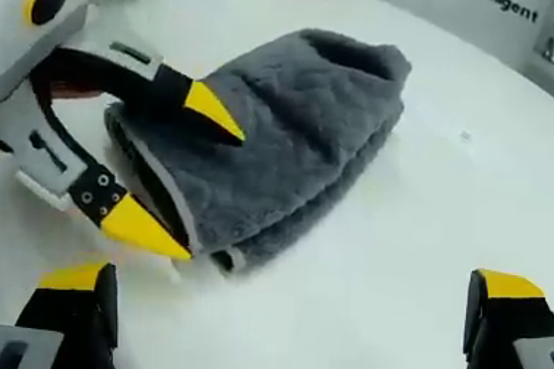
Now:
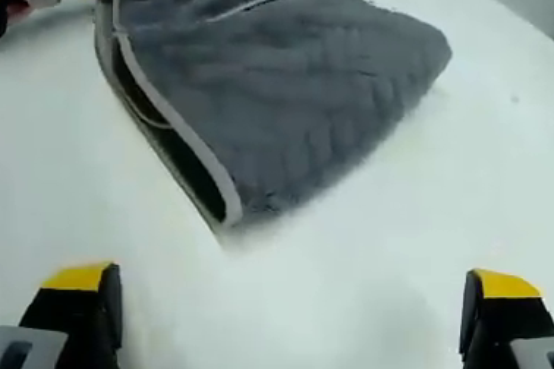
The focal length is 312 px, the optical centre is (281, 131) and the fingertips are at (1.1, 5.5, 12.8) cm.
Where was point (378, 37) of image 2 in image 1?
[340, 92]
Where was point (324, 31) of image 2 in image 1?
[292, 90]
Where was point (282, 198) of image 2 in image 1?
[259, 246]
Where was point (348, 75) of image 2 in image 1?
[316, 125]
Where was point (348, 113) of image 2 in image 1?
[318, 160]
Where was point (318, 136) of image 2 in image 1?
[290, 185]
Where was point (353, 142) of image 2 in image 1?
[324, 188]
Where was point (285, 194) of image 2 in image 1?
[262, 242]
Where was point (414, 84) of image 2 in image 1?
[376, 131]
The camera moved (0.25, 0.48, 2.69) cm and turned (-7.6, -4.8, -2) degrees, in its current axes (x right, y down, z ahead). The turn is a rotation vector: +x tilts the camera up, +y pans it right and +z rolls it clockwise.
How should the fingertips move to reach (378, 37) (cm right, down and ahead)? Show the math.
In image 1: (340, 92)
Lens distortion: too large to triangulate
Estimated depth ≈ 22.5 cm
Right of the camera ≈ 7.5 cm
Down from the camera ≈ -7.3 cm
From the fingertips = (right, down, depth) − fingertips = (7.5, -7.3, 22.5) − (1.1, 5.5, 12.8) = (6.4, -12.8, 9.7) cm
Would closing now pinch that exact spot? no
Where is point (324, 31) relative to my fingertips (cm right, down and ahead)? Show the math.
In image 1: (292, 90)
Lens distortion: too large to triangulate
Estimated depth ≈ 22.7 cm
Right of the camera ≈ 3.2 cm
Down from the camera ≈ -7.6 cm
From the fingertips = (right, down, depth) − fingertips = (3.2, -7.6, 22.7) − (1.1, 5.5, 12.8) = (2.1, -13.1, 9.9) cm
Would closing now pinch that exact spot? no
